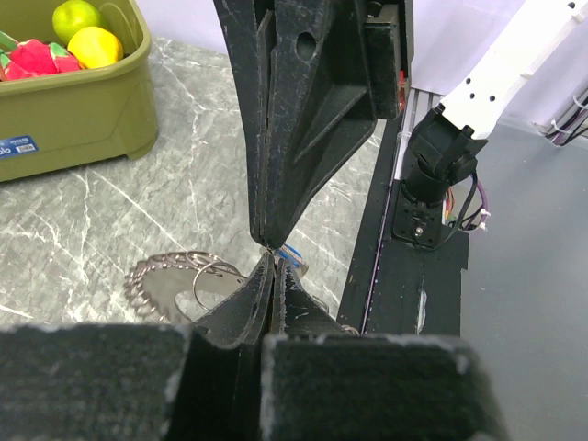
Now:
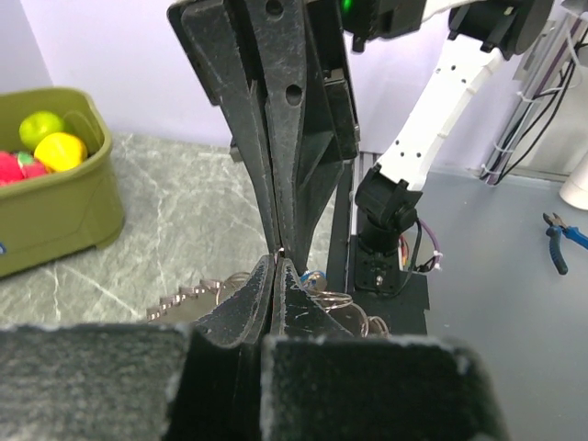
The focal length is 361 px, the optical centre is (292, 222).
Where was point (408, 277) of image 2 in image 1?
[452, 232]
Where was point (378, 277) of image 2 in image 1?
[418, 228]
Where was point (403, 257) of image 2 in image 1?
[447, 211]
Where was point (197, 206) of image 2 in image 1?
[234, 127]
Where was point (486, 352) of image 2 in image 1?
[519, 321]
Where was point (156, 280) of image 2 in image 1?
[187, 200]
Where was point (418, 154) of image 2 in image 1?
[492, 98]
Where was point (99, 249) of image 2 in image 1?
[131, 160]
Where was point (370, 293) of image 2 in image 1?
[407, 244]
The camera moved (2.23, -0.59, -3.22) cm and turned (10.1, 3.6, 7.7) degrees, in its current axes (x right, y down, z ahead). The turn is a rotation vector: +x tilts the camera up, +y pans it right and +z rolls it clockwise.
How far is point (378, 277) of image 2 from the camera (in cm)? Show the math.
Match in image 1: (418, 228)
Lens distortion: small
Without the rotation = (418, 228) rotated by (-10.1, -3.6, -7.7) degrees = (399, 276)
Shift in x = 399 − 378 = 21 px
Pixels from centre = 399 − 292 = 107 px
Depth = (focal length × move right − pixels from centre × move ahead) ÷ shift = (361 × 2.23 − 107 × (-3.22)) ÷ 21 = (805.03 − (-344.54)) ÷ 21 = 1149.57 ÷ 21 = 54.7 cm
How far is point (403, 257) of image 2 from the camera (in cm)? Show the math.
Match in image 1: (447, 211)
Lens distortion: small
Without the rotation = (447, 211) rotated by (-10.1, -3.6, -7.7) degrees = (423, 255)
Shift in x = 423 − 403 = 20 px
Pixels from centre = 423 − 292 = 131 px
Depth = (focal length × move right − pixels from centre × move ahead) ÷ shift = (361 × 2.23 − 131 × (-3.22)) ÷ 20 = (805.03 − (-421.82)) ÷ 20 = 1226.85 ÷ 20 = 61.3 cm
